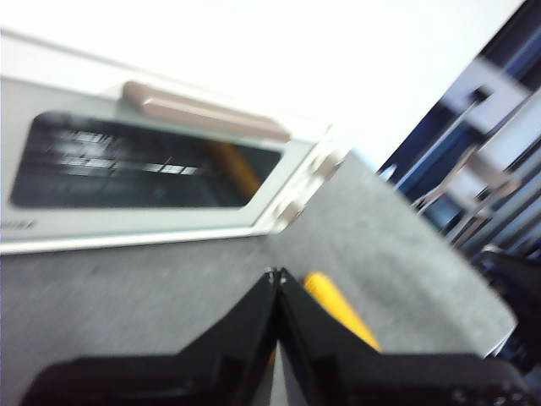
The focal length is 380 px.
Pick the nearer of pixel column 313, row 377 and the corn at column 338, row 308.
Answer:
pixel column 313, row 377
camera to pixel column 151, row 62 distance pls
Answer:
23.3 centimeters
Would pixel column 325, row 146 be farther from the viewpoint than pixel column 317, row 226? Yes or no?
Answer:
no
Tell me which of pixel column 350, row 102 and pixel column 221, row 101 sits nearer to the lens.
Answer:
pixel column 221, row 101
What's the camera's distance to pixel column 159, row 130?
Answer:
27.0 centimeters
